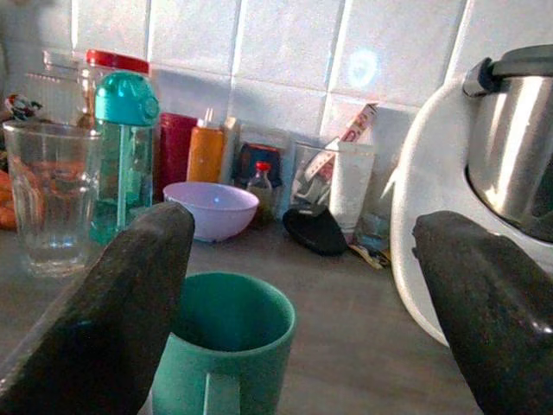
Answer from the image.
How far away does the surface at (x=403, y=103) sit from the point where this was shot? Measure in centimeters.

Roughly 60.7 cm from the viewpoint.

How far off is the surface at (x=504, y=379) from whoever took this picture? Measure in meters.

Depth: 0.064 m.

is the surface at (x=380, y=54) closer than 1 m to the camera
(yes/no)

yes

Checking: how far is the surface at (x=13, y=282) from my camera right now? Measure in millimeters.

Around 332 mm.

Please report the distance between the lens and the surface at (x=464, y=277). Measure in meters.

About 0.074 m from the camera.

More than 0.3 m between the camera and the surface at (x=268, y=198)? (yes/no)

yes

